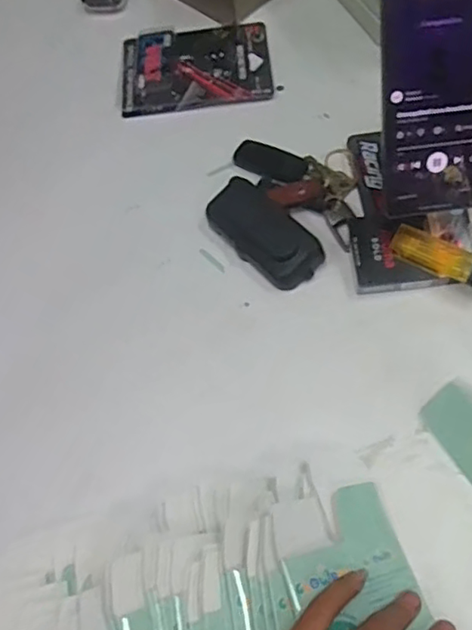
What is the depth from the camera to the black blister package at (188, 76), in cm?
60.7
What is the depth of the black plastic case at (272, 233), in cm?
49.1
